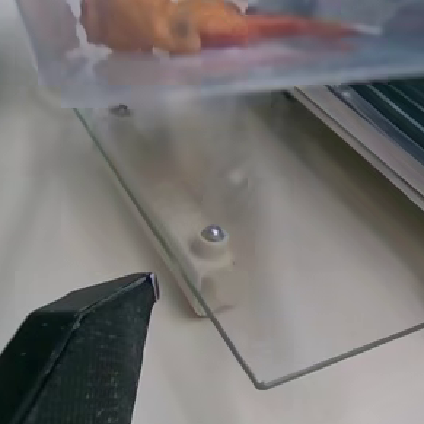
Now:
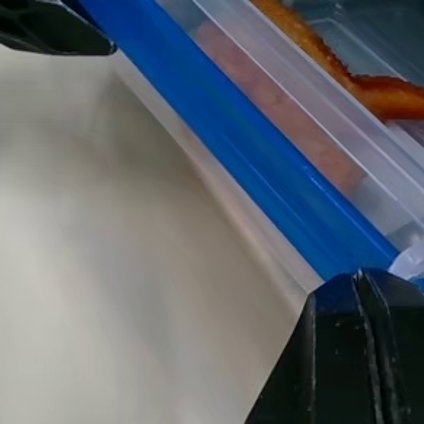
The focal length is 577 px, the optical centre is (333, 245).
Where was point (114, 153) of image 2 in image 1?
[261, 119]
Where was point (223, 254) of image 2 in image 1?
[340, 167]
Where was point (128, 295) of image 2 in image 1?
[291, 184]
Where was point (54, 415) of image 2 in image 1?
[269, 231]
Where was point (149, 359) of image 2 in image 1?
[311, 211]
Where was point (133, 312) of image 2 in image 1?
[296, 191]
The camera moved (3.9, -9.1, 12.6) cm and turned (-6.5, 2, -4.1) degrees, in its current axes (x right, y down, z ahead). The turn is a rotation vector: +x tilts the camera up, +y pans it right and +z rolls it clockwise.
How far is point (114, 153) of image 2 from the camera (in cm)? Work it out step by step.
In image 1: (261, 119)
Lens distortion: small
Corrected for the turn = (261, 119) rotated by (6.5, -2, 4.1) degrees = (250, 42)
Disparity in x = 250 - 114 = 136 px
Pixels from centre = 250 - 333 = -83 px
Depth = (focal length * move right - pixels from centre * move ahead) / disparity = (577 * 3.9 - (-83) * 12.6) / 136 = (2250.3 - (-1045.8)) / 136 = 3296.1 / 136 = 24.2 cm
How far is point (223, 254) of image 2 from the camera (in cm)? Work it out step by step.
In image 1: (340, 167)
Lens distortion: small
Corrected for the turn = (340, 167) rotated by (6.5, -2, 4.1) degrees = (328, 99)
Disparity in y = 99 - 254 = -155 px
Pixels from centre = 99 - 245 = -146 px
Depth = (focal length * move down - pixels from centre * move ahead) / disparity = (577 * (-9.1) - (-146) * 12.6) / (-155) = (-5250.7 - (-1839.6)) / (-155) = -3411.1 / (-155) = 22.0 cm
